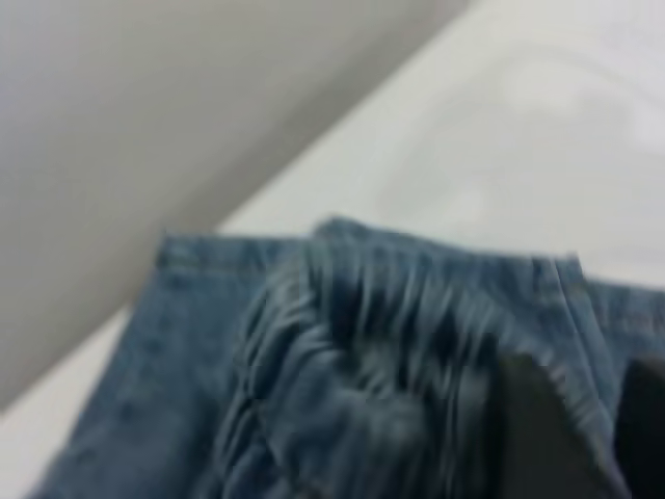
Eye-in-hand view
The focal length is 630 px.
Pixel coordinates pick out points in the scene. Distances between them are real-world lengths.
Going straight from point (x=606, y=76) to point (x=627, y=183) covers 87 mm.
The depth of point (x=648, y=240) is 295 mm.
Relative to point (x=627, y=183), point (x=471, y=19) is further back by 99 mm.
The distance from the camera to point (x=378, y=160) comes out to 343 mm.
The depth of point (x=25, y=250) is 342 mm.
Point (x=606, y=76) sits 371 mm from the camera.
